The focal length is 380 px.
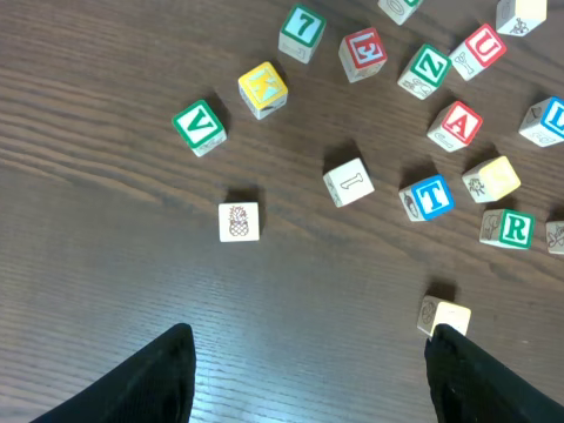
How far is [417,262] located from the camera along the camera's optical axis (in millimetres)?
338

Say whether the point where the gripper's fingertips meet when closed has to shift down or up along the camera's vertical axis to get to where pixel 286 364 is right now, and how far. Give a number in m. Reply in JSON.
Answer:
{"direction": "down", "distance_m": 0.098}

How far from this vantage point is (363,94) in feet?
1.125

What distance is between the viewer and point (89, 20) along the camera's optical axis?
1.099 ft

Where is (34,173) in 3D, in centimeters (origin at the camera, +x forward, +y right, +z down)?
(32.5, -20.2, -3.1)

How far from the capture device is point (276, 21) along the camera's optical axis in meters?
0.343

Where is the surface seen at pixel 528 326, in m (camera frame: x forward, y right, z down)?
(0.341, 0.231, 0.108)

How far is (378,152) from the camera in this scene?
34.1cm

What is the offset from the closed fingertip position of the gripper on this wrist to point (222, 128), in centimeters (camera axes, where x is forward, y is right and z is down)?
(21.0, -5.2, -9.9)

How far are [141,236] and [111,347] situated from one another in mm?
93

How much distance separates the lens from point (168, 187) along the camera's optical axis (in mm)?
330

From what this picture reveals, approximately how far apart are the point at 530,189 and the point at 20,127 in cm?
45.5

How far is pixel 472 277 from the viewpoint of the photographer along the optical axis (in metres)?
0.340

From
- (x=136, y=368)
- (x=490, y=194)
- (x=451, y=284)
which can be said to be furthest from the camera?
(x=451, y=284)

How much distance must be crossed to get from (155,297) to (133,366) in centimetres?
26.7

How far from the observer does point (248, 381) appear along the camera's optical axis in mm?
326

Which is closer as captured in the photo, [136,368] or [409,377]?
[136,368]

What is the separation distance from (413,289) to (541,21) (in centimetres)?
26.8

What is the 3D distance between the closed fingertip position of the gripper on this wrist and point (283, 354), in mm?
250

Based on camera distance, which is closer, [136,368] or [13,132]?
[136,368]

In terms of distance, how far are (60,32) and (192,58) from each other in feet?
0.362

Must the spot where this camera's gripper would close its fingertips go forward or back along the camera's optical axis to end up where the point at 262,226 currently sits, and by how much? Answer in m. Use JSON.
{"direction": "forward", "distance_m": 0.237}

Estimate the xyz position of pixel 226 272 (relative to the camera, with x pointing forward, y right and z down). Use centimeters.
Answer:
(32.9, -4.7, 5.2)

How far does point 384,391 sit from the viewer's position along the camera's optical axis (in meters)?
0.331

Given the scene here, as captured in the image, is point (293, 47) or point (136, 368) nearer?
point (136, 368)

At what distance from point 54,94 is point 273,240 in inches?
8.65

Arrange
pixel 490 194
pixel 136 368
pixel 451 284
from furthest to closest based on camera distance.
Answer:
pixel 451 284 > pixel 490 194 > pixel 136 368
